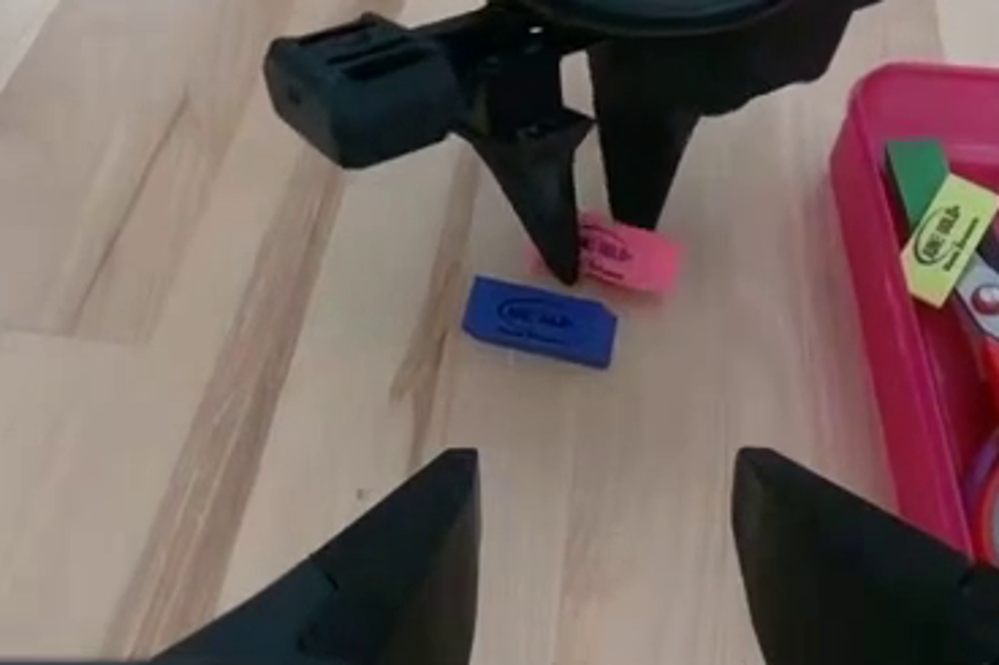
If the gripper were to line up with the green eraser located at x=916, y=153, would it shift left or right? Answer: Right
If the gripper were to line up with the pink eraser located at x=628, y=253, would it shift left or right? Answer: Right
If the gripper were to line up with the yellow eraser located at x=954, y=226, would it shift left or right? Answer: Right
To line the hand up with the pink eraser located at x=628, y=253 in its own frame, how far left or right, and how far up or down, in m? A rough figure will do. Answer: Right 0.03 m / down 0.03 m
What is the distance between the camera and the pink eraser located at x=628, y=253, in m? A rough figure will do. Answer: 0.31 m
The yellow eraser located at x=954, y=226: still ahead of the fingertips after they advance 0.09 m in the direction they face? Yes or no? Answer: Yes
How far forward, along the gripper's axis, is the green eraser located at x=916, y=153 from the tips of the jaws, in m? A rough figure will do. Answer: 0.24 m
